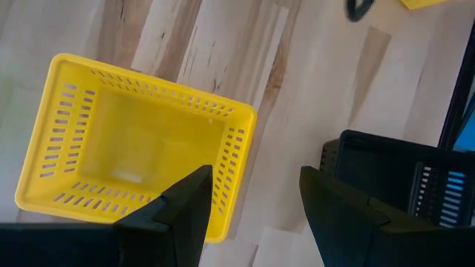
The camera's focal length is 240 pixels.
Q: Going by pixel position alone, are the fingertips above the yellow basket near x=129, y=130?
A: No.
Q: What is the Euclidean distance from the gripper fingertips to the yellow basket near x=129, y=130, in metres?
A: About 0.168 m.
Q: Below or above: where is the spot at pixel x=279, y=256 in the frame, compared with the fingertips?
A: Below.
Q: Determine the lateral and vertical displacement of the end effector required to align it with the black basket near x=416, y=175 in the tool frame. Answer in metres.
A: 0.200 m to the right, 0.085 m down.
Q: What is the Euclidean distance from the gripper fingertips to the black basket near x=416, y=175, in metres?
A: About 0.266 m.
